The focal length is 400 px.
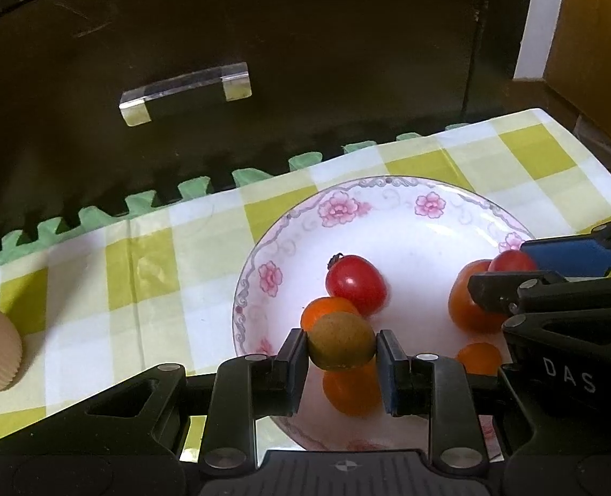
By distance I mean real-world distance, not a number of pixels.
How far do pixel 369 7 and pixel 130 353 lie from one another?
0.28 metres

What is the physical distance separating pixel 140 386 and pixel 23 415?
7.93 inches

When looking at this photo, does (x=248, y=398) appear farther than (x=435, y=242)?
No

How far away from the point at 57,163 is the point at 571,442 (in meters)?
0.34

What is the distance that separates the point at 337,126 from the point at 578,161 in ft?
0.72

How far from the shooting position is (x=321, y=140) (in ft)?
1.05

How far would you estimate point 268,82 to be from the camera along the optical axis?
0.27 m

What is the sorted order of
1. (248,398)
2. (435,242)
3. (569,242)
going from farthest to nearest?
(435,242) → (569,242) → (248,398)

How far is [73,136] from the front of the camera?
0.847 feet

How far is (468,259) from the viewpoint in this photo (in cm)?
24.1

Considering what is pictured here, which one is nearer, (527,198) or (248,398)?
(248,398)

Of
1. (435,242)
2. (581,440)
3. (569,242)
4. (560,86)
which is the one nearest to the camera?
(581,440)

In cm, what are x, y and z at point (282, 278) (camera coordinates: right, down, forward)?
(-1.4, 1.8, 23.7)

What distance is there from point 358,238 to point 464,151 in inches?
5.23

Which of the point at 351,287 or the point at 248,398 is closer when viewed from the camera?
the point at 248,398

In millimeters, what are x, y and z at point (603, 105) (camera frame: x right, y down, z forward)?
(594, -294, 607)

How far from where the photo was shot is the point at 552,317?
0.09m

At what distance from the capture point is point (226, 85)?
24.7 centimetres

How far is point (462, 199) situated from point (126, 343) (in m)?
0.23

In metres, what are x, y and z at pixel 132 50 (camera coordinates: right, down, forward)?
(-0.118, -0.130, 0.226)

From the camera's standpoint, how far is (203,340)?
0.769 ft

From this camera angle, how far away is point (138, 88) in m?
0.25

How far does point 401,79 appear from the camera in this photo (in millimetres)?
291
